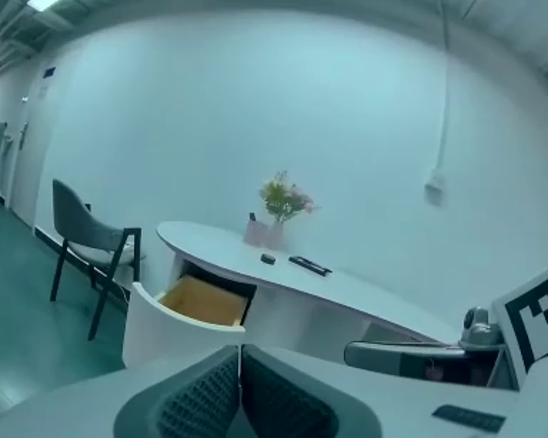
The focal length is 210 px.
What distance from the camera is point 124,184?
1.269 metres

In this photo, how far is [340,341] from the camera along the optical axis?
3.242ft

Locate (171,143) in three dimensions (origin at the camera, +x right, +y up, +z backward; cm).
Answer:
(-62.3, 48.9, -123.1)

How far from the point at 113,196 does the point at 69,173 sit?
0.719m

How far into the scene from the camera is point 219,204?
114.0 centimetres

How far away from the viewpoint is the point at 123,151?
1.298 metres

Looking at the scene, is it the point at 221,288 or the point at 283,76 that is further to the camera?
the point at 283,76

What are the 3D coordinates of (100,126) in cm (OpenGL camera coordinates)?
(-137.5, 80.6, -137.2)

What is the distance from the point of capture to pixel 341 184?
1054 mm

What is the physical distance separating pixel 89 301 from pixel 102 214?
0.639 m

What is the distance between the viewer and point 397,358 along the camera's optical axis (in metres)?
0.142

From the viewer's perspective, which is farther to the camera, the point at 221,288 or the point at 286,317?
the point at 286,317

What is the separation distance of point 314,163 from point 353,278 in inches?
22.92

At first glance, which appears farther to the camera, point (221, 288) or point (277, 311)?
point (277, 311)

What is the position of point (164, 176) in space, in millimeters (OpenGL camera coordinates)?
(-663, 277, -1217)

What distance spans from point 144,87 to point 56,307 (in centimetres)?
163.5

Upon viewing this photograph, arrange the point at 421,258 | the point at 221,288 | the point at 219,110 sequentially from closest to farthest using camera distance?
the point at 221,288, the point at 421,258, the point at 219,110

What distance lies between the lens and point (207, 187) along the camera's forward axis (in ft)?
3.816

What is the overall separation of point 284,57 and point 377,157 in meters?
0.796

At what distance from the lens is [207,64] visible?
1243 millimetres

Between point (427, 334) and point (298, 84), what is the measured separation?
127.6 centimetres

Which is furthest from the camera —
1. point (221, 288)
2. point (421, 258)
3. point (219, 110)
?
point (219, 110)

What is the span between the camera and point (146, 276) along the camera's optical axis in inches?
45.82
